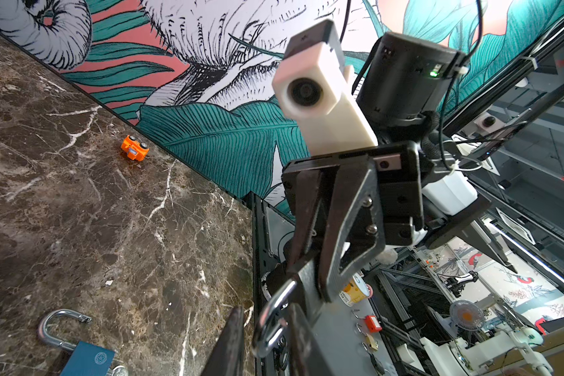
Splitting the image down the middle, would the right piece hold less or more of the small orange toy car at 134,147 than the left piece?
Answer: less
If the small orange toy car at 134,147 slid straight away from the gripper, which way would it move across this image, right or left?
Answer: left
